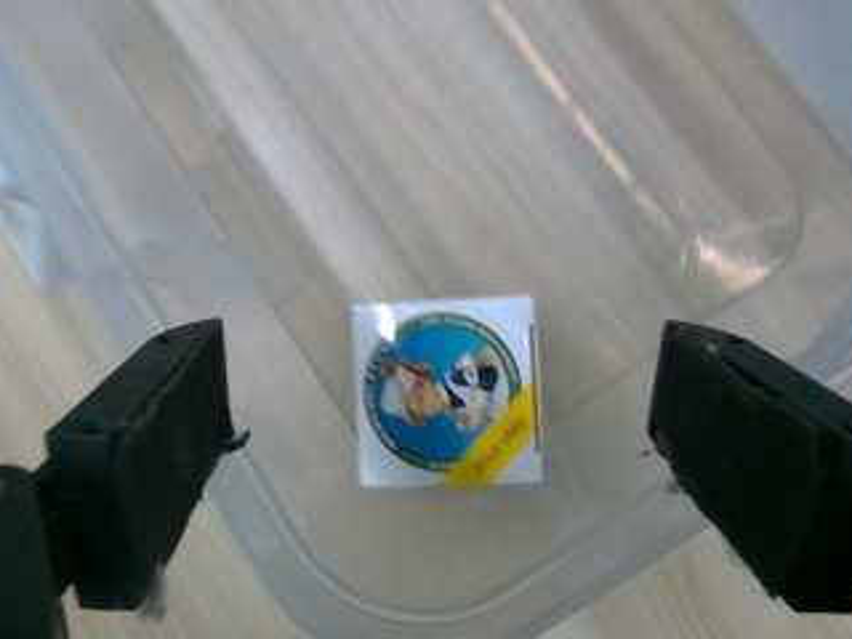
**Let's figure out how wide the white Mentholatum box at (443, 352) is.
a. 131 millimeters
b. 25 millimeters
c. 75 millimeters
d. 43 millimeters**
d. 43 millimeters

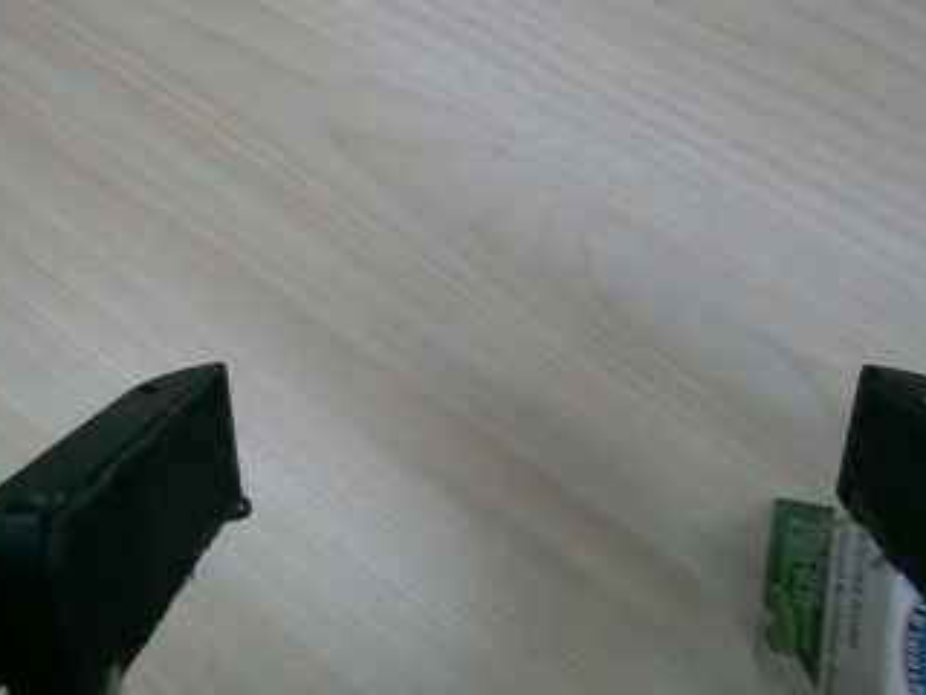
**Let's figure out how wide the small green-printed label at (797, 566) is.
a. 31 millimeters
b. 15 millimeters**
b. 15 millimeters

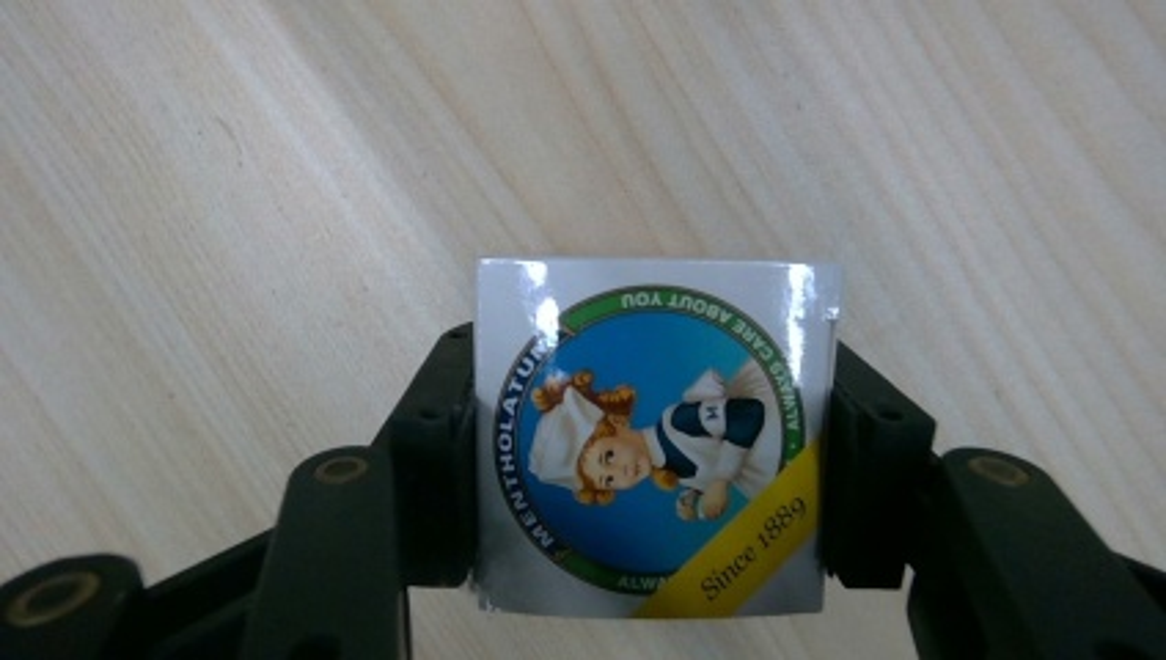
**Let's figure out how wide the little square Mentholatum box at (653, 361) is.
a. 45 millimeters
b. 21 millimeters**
a. 45 millimeters

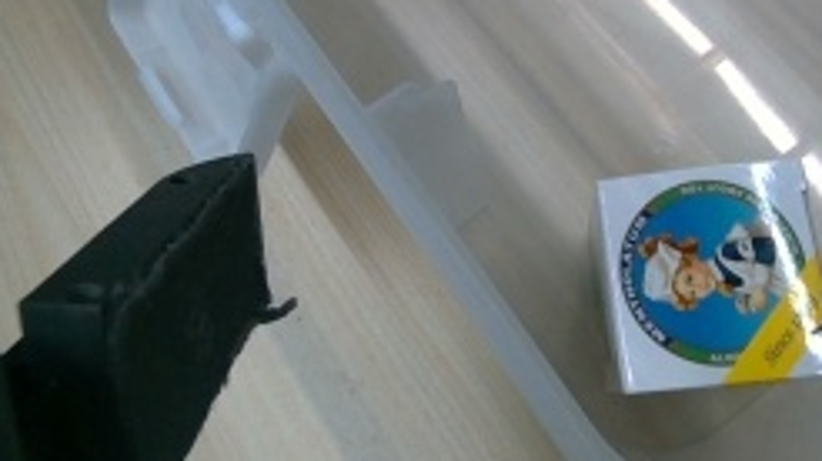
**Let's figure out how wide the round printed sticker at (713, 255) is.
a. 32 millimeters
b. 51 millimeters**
a. 32 millimeters

